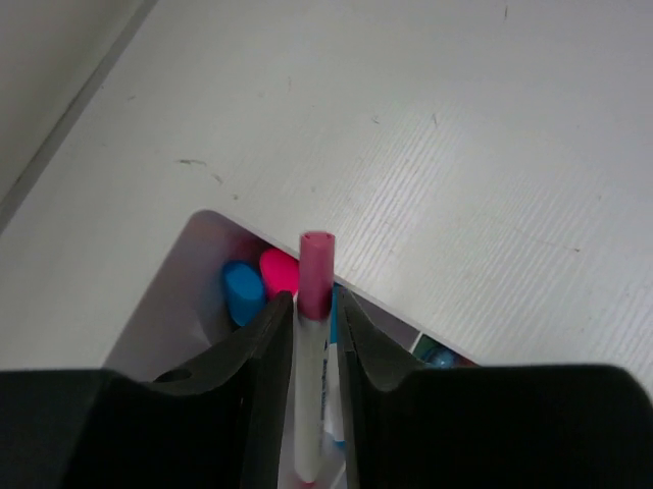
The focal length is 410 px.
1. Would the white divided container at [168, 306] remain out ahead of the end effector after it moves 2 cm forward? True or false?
False
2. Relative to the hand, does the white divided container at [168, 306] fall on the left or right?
The answer is left.
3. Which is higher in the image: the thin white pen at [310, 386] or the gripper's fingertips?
In the image, the gripper's fingertips appear higher than the thin white pen at [310, 386].
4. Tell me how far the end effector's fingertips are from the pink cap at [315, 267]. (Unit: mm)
The fingertips are 20 mm from the pink cap at [315, 267].
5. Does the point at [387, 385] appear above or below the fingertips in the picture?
In the picture, the point at [387, 385] is below the fingertips.
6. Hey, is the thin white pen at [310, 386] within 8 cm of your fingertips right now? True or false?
True
